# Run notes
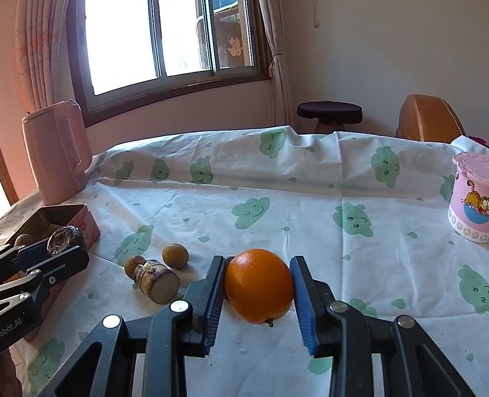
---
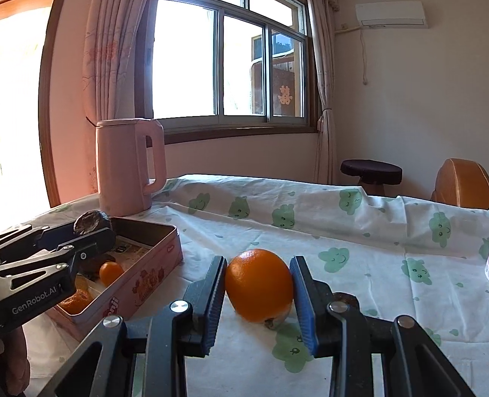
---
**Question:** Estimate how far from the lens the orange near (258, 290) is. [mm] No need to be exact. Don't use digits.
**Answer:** ninety-six millimetres

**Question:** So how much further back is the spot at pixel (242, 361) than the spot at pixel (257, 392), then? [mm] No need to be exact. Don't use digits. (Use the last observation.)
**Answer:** thirty millimetres

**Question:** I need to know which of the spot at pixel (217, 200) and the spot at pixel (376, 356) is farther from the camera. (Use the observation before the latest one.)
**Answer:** the spot at pixel (217, 200)

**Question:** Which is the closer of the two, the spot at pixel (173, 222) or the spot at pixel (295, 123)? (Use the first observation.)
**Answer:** the spot at pixel (173, 222)

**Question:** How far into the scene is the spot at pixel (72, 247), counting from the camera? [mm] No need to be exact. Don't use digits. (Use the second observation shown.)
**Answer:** one hundred twenty-five millimetres

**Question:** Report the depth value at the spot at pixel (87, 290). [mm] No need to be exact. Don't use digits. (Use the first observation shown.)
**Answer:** one hundred ninety-one millimetres

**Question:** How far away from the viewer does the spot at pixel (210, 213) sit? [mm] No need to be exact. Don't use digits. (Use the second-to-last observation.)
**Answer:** two hundred ninety-three millimetres

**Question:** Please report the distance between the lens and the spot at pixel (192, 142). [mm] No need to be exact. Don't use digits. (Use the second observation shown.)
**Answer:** one thousand three hundred sixty-eight millimetres

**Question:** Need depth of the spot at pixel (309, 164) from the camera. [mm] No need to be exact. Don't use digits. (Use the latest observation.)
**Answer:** two thousand two hundred eighty-two millimetres

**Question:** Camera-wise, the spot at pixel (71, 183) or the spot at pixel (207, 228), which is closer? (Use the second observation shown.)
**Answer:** the spot at pixel (207, 228)

